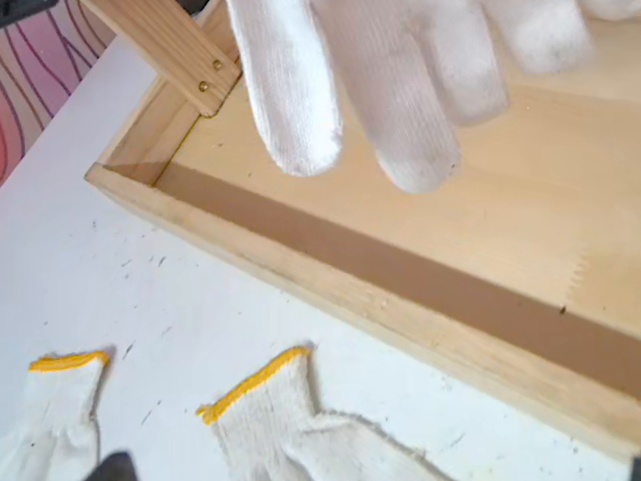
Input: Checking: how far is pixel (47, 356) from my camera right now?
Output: 0.550 metres
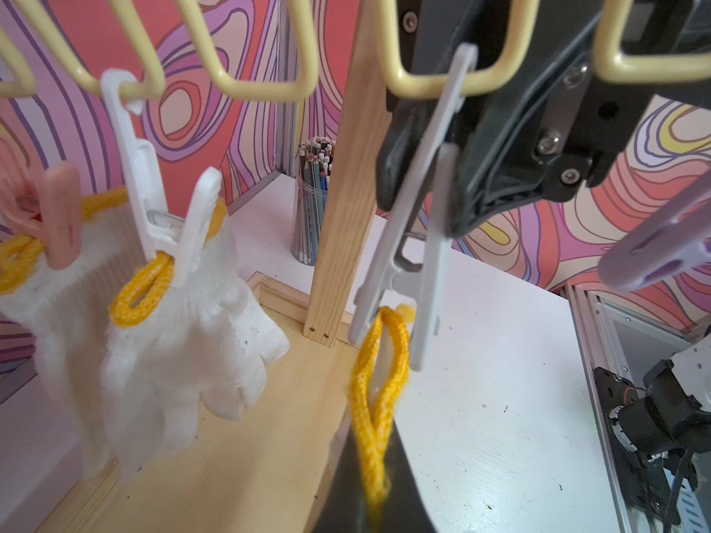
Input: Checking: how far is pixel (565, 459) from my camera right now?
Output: 0.401 metres
